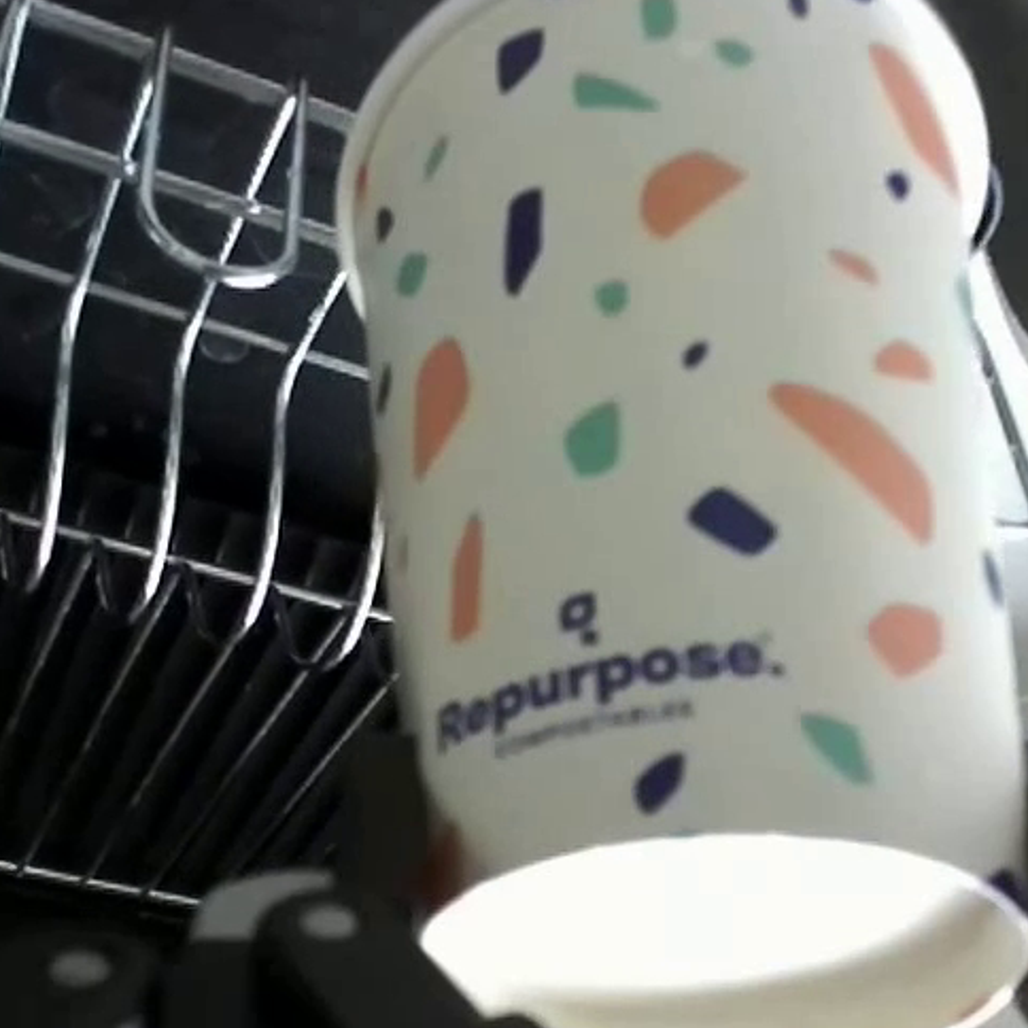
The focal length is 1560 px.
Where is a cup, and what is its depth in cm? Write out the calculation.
Position in the image: (661, 185)
Opposite edges: (384, 517), (986, 481)
Size in pixels = √((986 - 384)² + (517 - 481)²) = 603 px
Physical size ≈ 6.0 cm
Depth = focal length · physical size / size in pixels = 1560 · 6.0 / 603 = 15.5 cm
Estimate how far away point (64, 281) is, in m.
0.342
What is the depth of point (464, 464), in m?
0.154
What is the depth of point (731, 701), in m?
0.131
